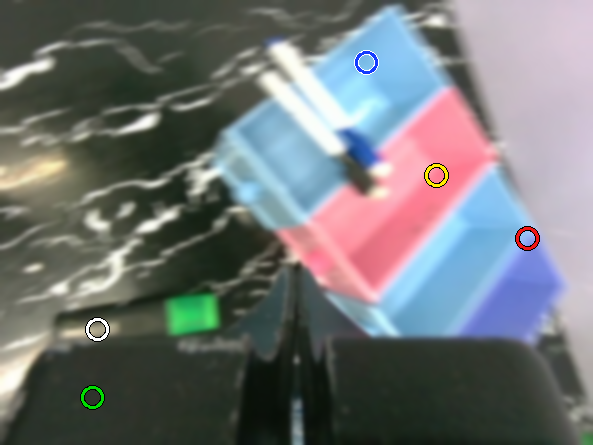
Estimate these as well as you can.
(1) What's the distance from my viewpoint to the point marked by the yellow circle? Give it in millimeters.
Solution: 348
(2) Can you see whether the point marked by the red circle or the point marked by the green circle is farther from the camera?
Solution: point marked by the red circle
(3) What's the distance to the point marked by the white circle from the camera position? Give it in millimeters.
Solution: 241
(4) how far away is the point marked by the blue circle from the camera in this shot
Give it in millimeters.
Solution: 322
